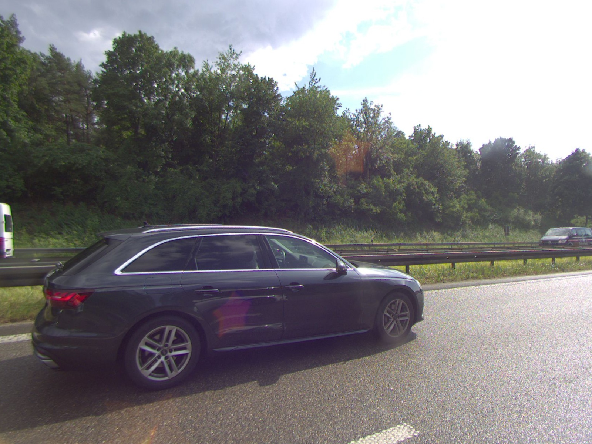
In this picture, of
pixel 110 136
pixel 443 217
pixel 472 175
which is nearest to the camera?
pixel 110 136

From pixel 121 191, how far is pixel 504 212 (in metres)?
54.0

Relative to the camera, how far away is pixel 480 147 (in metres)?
66.4

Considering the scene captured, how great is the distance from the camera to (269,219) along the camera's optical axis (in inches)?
1469

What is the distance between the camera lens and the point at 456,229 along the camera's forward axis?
159ft

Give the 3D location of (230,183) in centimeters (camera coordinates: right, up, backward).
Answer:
(-614, 345, -3448)

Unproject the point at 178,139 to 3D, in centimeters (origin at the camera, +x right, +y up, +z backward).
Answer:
(-1393, 944, -4390)

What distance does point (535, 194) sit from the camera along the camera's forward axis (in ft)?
221

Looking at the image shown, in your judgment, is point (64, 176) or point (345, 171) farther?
point (345, 171)

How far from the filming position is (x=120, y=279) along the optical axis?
10.5 feet

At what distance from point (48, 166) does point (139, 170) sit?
7.12 metres

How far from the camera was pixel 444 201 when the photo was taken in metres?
50.9

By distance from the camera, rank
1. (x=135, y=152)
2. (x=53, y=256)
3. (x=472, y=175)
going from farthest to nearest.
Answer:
(x=472, y=175) → (x=135, y=152) → (x=53, y=256)

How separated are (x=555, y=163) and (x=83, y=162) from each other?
250ft

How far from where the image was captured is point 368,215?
44.7 metres

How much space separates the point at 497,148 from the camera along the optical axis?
6229 cm

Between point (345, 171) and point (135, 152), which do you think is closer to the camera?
point (135, 152)

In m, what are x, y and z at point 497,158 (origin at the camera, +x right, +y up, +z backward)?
(35.88, 10.93, -63.76)

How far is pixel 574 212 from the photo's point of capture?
63.5 m

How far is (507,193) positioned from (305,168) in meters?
39.9

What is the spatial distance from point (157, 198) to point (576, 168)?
68.2 meters

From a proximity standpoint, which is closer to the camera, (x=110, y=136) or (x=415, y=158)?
(x=110, y=136)

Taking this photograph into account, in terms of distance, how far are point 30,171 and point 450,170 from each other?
4987 cm
